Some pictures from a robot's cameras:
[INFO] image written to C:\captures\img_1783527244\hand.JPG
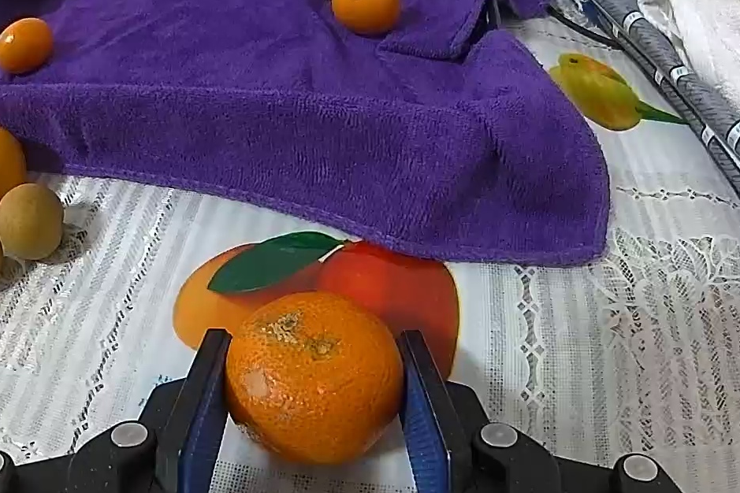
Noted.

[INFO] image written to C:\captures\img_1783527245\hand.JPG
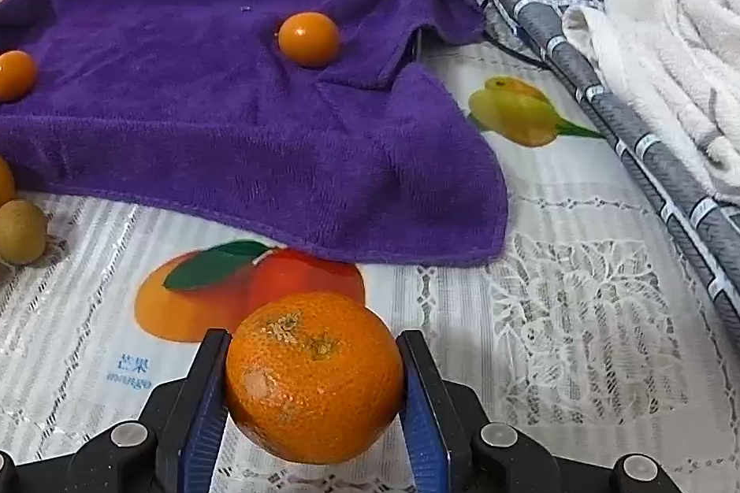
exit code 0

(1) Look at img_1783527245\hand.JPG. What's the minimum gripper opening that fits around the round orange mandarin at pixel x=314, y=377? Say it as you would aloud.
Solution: thirty-nine millimetres
